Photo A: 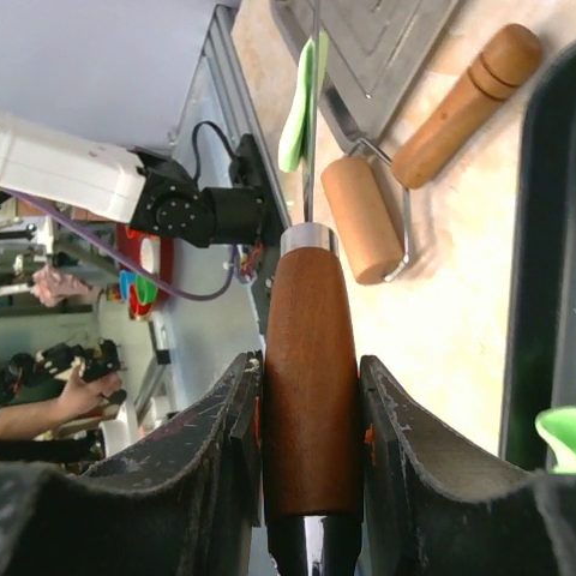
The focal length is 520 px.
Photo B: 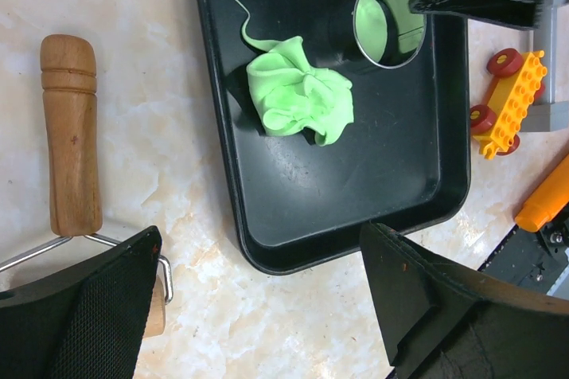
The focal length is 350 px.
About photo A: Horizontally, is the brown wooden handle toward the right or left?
right
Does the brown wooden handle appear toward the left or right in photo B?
left
